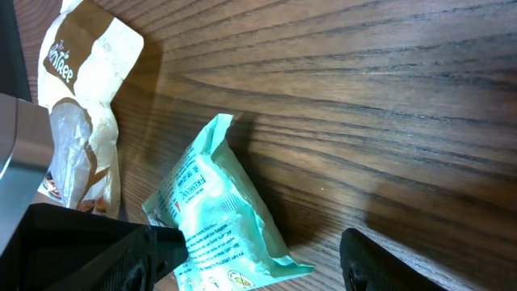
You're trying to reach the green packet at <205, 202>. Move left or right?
left
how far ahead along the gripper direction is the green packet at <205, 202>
Roughly 3.4 cm.
